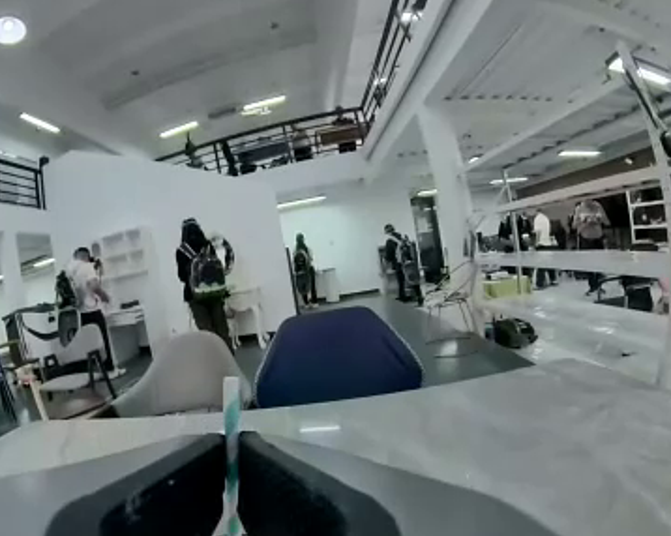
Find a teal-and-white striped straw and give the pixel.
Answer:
(233, 506)

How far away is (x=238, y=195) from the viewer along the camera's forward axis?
143.49 inches

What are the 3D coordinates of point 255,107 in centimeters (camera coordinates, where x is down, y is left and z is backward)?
(-436.1, 186.8, -696.3)

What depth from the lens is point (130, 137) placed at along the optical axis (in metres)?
5.973

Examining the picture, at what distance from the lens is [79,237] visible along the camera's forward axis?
3.171 metres

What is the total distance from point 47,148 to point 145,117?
2.631m

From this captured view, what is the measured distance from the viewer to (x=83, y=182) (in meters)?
3.187

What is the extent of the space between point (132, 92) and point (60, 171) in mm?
3062

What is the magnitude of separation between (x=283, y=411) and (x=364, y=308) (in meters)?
0.463

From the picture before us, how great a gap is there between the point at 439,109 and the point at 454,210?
3.446 feet

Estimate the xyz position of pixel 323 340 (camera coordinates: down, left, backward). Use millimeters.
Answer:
(200, 28, -787)

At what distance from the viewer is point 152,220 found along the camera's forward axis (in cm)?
339.8

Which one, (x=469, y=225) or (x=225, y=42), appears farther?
(x=225, y=42)

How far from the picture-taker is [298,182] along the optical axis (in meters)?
5.094

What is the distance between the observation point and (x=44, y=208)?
9.986 feet

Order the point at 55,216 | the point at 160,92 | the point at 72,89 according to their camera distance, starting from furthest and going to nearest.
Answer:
the point at 160,92 > the point at 72,89 > the point at 55,216

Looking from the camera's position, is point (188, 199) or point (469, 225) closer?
point (469, 225)

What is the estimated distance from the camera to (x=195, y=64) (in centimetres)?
500.3
